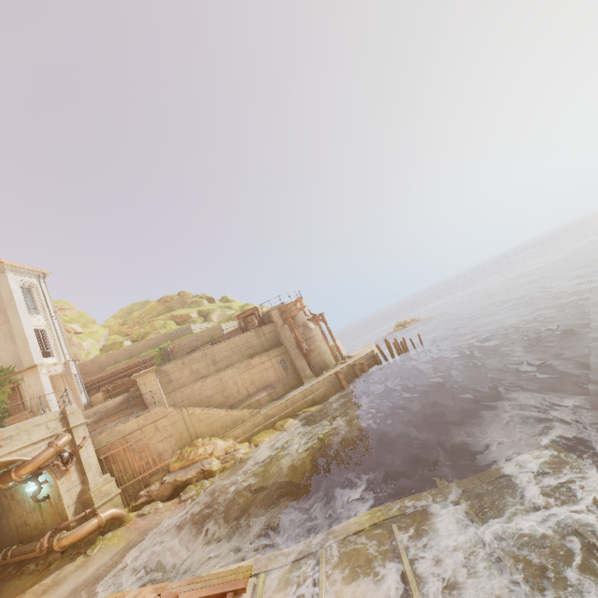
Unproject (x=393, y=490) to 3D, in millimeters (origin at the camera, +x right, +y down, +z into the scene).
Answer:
(3102, 6251, 9781)

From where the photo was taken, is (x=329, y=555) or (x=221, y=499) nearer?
(x=329, y=555)

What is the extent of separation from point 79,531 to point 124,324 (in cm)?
3124

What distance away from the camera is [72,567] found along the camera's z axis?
12.4 meters

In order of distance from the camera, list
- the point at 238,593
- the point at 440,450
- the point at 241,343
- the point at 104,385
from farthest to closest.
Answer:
the point at 104,385 → the point at 241,343 → the point at 440,450 → the point at 238,593

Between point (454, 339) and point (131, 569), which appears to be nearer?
point (131, 569)

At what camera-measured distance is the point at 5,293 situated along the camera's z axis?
2286 cm

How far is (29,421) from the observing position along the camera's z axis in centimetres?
1411

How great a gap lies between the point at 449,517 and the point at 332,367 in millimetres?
20777

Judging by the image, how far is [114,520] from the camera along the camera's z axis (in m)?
14.6

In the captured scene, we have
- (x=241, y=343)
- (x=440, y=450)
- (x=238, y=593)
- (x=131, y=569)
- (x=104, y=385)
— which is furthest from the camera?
(x=104, y=385)

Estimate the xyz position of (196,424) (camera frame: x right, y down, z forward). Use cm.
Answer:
(-634, 779, 1853)

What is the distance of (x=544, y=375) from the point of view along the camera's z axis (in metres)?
12.8

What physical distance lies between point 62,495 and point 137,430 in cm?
398

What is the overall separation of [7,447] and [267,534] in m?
12.1

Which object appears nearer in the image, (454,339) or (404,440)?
(404,440)

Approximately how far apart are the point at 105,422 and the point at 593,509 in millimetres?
22235

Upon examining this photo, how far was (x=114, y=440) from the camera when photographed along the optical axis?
643 inches

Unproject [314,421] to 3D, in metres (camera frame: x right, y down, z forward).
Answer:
(1.09, 8.65, 21.05)

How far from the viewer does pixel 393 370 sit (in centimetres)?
2639

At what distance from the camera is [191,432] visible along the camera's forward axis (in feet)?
59.9

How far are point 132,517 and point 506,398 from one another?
18339 mm

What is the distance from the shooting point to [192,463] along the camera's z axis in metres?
17.2
